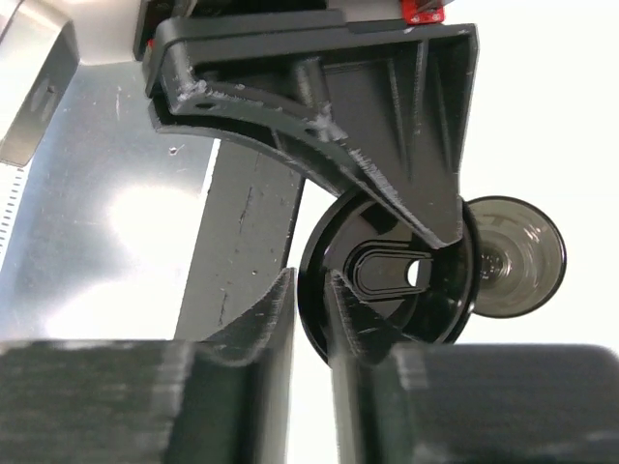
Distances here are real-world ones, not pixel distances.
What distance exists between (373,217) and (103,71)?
59.1 cm

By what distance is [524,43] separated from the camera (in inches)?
14.75

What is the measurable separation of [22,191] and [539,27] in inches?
28.40

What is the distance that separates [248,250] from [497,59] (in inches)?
13.11

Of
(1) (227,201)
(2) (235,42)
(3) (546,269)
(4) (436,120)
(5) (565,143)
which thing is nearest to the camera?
(2) (235,42)

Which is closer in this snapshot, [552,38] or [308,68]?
[308,68]

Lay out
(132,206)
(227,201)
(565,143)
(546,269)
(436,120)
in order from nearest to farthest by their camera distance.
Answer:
(436,120), (546,269), (565,143), (227,201), (132,206)

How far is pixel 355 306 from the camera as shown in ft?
0.34

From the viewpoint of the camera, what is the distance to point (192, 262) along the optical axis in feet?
1.50

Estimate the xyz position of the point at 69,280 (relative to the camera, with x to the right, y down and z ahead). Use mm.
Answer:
(-341, 64, 521)

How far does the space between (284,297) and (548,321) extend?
0.31 meters

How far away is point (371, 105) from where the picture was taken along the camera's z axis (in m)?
0.12

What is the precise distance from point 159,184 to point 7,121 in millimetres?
413

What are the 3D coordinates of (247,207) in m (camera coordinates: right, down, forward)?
(-0.078, -0.032, 0.445)

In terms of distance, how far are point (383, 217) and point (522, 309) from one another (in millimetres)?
165

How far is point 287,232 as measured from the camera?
0.42 m

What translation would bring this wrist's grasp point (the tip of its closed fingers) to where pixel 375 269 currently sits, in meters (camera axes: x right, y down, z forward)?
(0.027, -0.002, 0.010)

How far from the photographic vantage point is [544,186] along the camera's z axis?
348 mm

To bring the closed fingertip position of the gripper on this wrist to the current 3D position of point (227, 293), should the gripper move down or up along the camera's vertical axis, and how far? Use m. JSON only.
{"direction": "down", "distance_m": 0.051}

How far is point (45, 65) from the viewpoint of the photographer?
0.10 metres

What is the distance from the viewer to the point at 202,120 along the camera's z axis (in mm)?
132

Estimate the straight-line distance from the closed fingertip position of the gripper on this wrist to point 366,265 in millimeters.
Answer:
25

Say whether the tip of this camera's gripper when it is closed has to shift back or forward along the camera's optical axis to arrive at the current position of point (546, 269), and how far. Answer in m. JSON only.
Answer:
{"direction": "forward", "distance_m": 0.107}

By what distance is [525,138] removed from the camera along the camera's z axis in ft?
1.18

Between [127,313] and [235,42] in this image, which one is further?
[127,313]

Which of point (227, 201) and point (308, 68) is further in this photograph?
point (227, 201)

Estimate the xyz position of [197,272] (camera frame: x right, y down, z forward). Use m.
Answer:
(-0.139, 0.045, 0.453)
